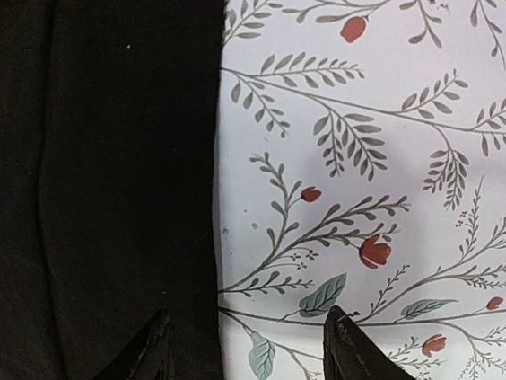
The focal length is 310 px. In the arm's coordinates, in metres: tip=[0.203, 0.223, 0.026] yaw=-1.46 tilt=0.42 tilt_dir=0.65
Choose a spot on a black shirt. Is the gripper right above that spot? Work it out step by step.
Black shirt: pixel (90, 132)
Where the gripper would land: (258, 297)
Offset right in the picture ≈ -0.069 m
Offset up in the picture ≈ 0.066 m
Picture right, in the arm's axes = (cos(yaw), sin(yaw)) = (cos(-1.46), sin(-1.46)) = (0.111, -0.994)
Picture up, in the arm's axes = (-sin(yaw), cos(yaw)) = (0.994, 0.111)
Move = offset right × picture right + offset up × picture up = -0.069 × (0.111, -0.994) + 0.066 × (0.994, 0.111) = (0.058, 0.076) m
Goal = tip + move = (0.203, 0.223) + (0.058, 0.076) = (0.261, 0.299) m
Distance to move = √(0.058² + 0.076²) = 0.096 m
Lined up (within 0.02 m)? 0.096 ≥ 0.02, so no
